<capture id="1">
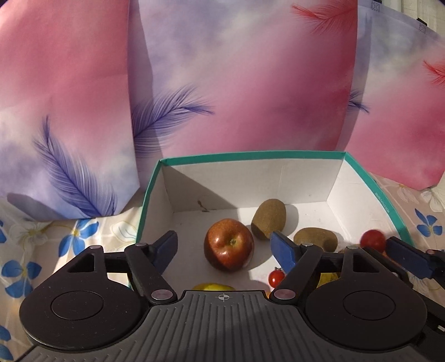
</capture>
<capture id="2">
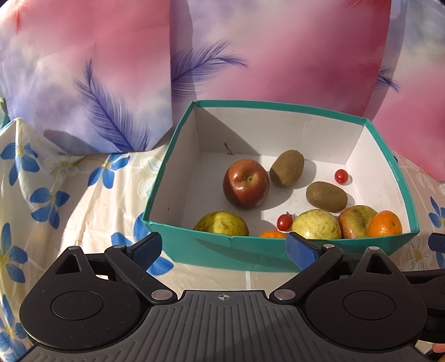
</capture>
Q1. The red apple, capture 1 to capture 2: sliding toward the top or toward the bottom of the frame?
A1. toward the top

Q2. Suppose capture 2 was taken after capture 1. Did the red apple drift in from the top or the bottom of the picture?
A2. the bottom

